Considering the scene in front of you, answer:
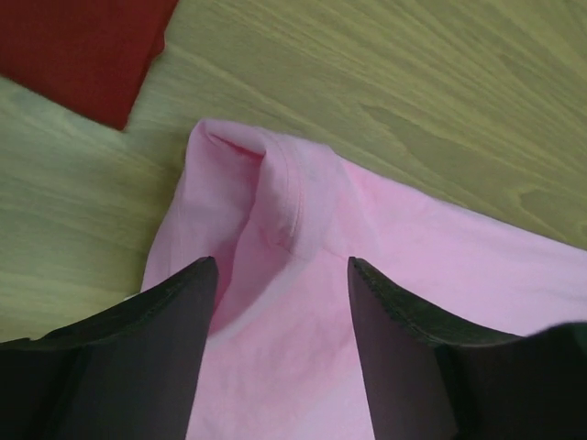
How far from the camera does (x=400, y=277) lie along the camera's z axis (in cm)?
28.4

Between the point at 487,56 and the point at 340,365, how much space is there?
0.902 feet

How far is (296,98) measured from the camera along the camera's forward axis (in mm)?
234

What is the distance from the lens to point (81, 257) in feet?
0.662

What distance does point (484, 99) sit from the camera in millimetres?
297

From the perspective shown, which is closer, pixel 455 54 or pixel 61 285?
pixel 61 285

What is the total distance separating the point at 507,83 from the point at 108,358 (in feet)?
1.158

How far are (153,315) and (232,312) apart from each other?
119mm

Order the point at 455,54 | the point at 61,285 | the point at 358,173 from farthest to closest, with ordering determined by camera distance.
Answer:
the point at 455,54, the point at 358,173, the point at 61,285

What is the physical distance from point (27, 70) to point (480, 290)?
1.166 feet

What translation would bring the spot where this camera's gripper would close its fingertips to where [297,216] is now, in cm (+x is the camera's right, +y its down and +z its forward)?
(0.7, -2.0, 3.1)

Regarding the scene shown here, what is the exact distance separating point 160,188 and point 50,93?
0.070m

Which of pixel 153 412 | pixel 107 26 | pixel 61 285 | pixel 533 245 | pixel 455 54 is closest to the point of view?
pixel 153 412

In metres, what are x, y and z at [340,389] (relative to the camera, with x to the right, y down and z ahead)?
(0.036, 0.131, 0.285)

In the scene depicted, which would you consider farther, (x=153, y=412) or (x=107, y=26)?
(x=107, y=26)

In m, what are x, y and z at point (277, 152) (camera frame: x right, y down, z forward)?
(-0.009, -0.036, 0.179)

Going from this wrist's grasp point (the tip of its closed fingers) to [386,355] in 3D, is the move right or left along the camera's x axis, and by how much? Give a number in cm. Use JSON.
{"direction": "right", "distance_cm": 2.8}

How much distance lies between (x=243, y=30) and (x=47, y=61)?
4.18 inches

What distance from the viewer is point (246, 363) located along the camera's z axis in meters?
0.248

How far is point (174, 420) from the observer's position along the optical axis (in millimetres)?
97

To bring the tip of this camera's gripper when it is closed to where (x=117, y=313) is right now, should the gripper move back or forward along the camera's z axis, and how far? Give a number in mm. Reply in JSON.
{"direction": "back", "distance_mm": 62}

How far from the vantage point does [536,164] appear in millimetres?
334

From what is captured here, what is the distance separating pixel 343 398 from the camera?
0.287 metres

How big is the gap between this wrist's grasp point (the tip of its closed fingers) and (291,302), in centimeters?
10.9

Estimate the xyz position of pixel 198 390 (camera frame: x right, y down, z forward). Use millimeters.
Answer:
(-65, 111, 238)

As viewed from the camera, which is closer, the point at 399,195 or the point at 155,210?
the point at 155,210

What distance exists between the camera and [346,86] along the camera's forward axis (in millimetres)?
247
